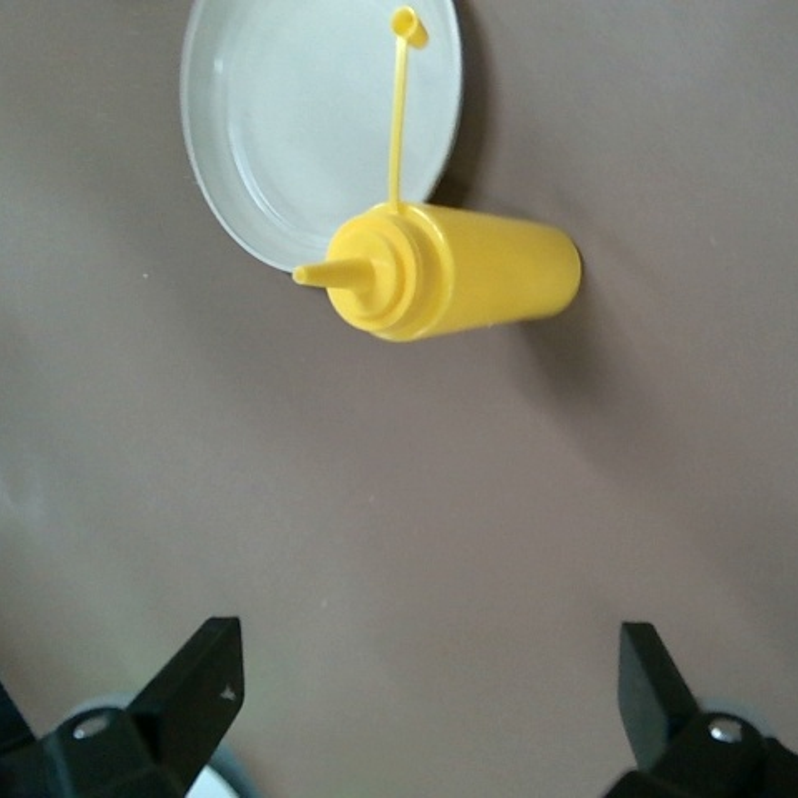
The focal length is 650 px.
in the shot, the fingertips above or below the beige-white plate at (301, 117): Below.
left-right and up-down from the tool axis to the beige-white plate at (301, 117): 9 cm to the left, 20 cm up.
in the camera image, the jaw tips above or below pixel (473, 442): Below.
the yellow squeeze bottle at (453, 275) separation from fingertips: 12 cm.
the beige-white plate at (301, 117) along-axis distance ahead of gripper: 23 cm.
